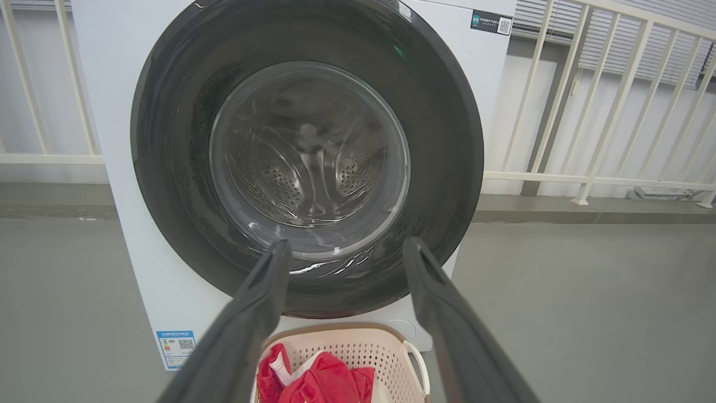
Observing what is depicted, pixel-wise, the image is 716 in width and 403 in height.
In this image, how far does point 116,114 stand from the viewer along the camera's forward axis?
400 millimetres

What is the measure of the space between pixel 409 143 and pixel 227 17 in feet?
0.946

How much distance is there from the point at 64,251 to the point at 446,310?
1443mm

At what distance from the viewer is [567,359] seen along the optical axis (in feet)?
2.329

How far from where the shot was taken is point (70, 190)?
133.2cm

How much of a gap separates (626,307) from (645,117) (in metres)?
1.298

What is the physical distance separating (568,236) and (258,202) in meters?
1.558

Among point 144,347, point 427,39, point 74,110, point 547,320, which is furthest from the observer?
point 74,110

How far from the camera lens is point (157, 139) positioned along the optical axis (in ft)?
1.281

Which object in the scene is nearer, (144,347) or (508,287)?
(144,347)

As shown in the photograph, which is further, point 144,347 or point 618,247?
point 618,247

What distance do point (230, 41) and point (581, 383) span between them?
1001 millimetres

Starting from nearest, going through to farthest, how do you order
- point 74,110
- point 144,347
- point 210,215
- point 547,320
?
point 210,215 < point 144,347 < point 547,320 < point 74,110

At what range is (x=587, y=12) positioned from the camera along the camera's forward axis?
1.330 metres

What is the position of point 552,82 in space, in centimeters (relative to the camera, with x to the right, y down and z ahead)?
(107.5, -65.3, 156.1)

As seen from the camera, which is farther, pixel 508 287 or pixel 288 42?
pixel 508 287

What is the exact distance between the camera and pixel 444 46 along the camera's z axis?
0.351 m

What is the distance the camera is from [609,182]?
1663 millimetres

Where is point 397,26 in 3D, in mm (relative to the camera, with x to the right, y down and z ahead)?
(50, -215, 359)

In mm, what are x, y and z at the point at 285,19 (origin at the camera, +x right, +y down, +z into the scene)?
(-88, -224, 360)

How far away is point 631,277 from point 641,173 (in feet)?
3.425

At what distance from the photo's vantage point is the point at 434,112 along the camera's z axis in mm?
404

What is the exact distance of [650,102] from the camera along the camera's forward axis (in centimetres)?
154.1
